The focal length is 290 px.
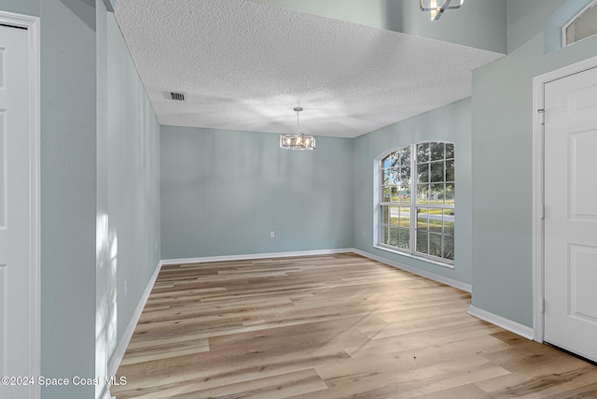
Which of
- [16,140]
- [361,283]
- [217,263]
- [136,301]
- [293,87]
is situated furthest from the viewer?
[217,263]

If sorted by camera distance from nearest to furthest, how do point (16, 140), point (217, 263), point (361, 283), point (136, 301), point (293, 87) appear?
1. point (16, 140)
2. point (136, 301)
3. point (293, 87)
4. point (361, 283)
5. point (217, 263)

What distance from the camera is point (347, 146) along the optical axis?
634 cm

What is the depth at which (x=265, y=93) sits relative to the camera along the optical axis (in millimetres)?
3568

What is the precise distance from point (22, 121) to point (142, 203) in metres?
1.78

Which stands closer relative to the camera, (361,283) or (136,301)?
(136,301)

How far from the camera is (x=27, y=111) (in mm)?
1424

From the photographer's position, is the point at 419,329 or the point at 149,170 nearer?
the point at 419,329

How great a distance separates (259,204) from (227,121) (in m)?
1.70

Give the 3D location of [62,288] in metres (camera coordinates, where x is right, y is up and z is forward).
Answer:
(-1.21, -0.46, 1.47)

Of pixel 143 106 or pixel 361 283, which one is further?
pixel 361 283

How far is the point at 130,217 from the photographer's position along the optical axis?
98.3 inches

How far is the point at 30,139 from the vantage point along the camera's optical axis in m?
1.42

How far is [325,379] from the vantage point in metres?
1.87

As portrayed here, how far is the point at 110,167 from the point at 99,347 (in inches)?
42.6

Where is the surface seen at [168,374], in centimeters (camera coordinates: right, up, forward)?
(-88, -118, 192)

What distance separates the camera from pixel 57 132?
146cm

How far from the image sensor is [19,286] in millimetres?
1421

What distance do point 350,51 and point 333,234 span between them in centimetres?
423

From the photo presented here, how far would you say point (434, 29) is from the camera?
237 centimetres

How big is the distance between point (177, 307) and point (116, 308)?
3.87ft

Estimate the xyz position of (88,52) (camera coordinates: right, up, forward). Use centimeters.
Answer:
(-109, 76, 148)

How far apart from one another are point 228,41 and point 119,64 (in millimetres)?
842
